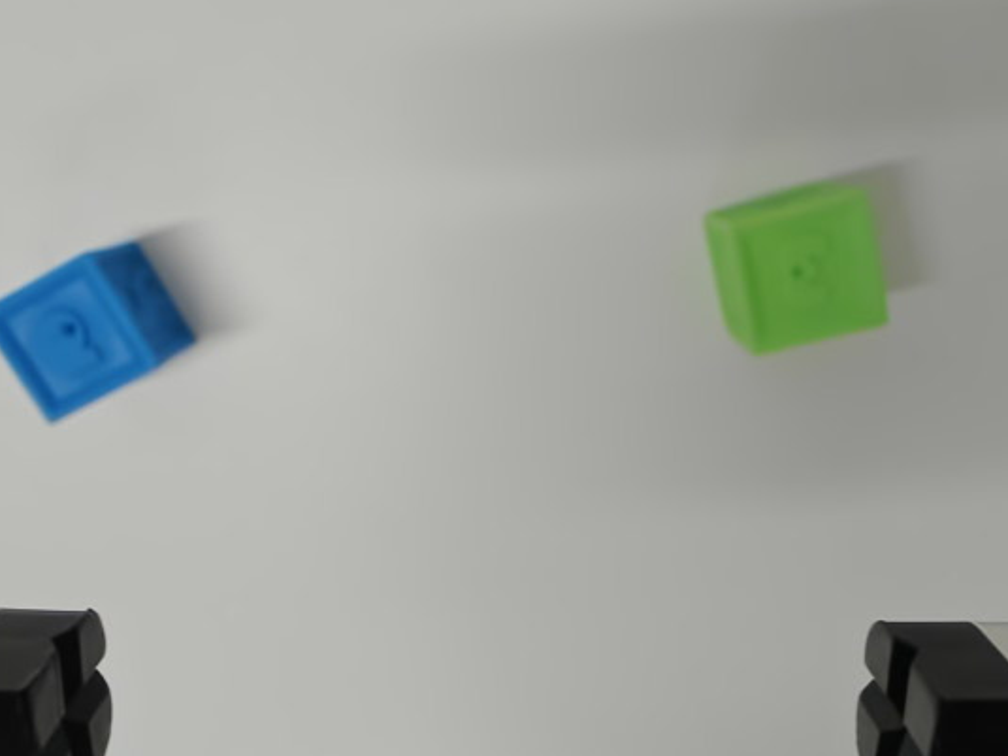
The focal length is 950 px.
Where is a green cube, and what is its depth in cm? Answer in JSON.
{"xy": [794, 253], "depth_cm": 37.8}
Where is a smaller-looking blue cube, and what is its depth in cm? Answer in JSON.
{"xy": [95, 325], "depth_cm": 39.2}
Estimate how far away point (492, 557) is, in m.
0.466
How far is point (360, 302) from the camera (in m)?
0.438
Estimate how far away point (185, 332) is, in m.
0.436
